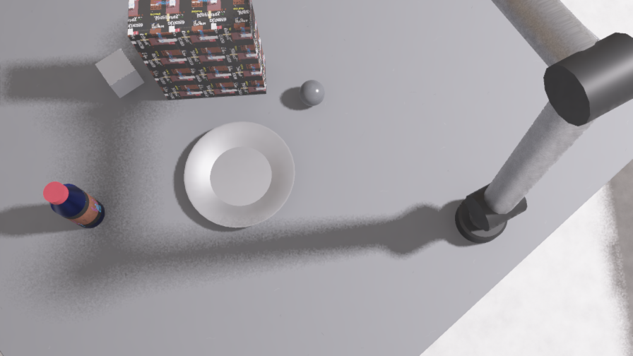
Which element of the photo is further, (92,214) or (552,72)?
(92,214)

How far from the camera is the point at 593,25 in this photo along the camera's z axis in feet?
6.241

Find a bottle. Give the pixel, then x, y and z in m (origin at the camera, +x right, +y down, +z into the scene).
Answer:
(74,204), at (-0.347, 0.038, 0.868)

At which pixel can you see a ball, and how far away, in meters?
(311,92), 0.974 meters

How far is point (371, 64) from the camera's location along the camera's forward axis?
103.1cm

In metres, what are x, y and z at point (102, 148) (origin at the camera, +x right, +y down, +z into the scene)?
(-0.352, -0.048, 1.000)

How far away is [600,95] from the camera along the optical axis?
476 mm

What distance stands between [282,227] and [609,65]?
0.578m

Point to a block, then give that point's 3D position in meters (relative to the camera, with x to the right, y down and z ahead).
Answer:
(119, 73), at (-0.320, -0.170, 0.985)

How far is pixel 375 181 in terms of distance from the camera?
97.1cm

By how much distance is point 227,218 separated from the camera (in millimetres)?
944

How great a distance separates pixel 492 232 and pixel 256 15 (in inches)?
21.43

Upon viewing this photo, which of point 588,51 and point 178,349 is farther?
point 178,349

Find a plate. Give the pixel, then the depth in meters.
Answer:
(239, 174), 0.976 meters

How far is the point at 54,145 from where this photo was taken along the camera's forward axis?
1004 mm

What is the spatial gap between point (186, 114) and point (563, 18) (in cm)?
65.7

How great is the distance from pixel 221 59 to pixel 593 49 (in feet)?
1.812

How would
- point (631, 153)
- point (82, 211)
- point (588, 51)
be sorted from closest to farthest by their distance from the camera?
point (588, 51)
point (82, 211)
point (631, 153)

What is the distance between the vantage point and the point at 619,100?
0.488m

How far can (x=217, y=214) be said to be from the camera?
94.7 centimetres

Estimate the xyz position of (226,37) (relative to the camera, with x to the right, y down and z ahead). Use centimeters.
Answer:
(-12.5, -19.4, 83.9)
